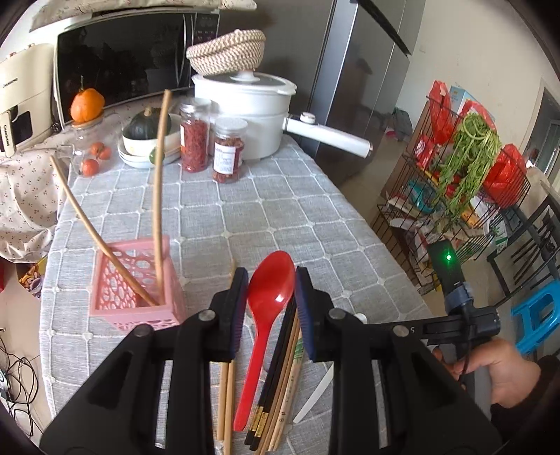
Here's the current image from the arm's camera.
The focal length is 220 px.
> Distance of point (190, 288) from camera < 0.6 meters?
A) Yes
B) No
A) Yes
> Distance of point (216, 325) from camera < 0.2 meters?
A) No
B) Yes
B) Yes
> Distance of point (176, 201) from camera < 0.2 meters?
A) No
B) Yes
A) No
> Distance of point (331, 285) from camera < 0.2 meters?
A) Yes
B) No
B) No
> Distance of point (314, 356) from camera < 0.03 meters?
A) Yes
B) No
B) No
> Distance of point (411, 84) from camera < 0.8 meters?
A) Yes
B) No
B) No
